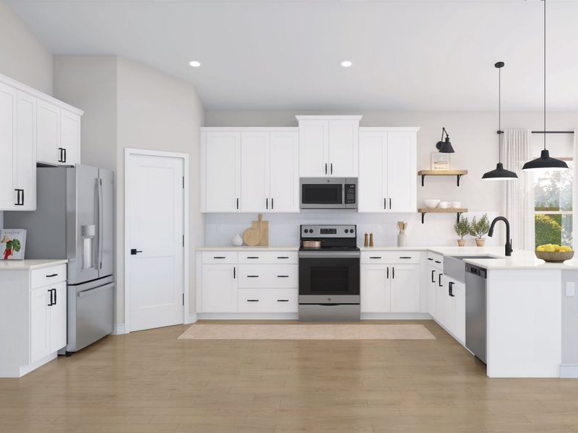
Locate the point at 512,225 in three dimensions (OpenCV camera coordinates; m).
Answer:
(3.24, 0.13, 6.01)

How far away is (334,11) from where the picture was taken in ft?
13.3

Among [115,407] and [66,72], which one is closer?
[115,407]

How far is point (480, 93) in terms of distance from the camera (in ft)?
18.3

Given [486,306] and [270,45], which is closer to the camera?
[486,306]

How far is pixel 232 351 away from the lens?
14.4 ft

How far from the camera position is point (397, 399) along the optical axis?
3.10 m

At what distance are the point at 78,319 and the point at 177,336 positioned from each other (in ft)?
3.54

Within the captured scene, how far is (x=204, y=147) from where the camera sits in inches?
238

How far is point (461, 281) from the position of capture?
165 inches

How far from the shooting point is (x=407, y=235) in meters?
6.26

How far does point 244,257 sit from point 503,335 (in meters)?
3.32

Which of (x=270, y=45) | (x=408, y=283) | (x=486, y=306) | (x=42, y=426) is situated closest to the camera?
(x=42, y=426)

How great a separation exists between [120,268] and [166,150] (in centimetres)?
153

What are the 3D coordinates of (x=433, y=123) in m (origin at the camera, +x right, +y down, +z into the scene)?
(2.14, -1.39, 6.23)

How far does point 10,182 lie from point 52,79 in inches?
70.3

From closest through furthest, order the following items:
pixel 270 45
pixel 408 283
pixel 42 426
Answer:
pixel 42 426, pixel 270 45, pixel 408 283

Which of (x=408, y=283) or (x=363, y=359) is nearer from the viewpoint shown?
(x=363, y=359)

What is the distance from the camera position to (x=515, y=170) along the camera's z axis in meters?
6.08

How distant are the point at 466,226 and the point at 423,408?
370 centimetres

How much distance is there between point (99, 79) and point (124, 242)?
6.25ft

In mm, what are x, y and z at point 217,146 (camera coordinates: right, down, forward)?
(-993, -972, 6045)

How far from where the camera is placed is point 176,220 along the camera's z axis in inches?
219
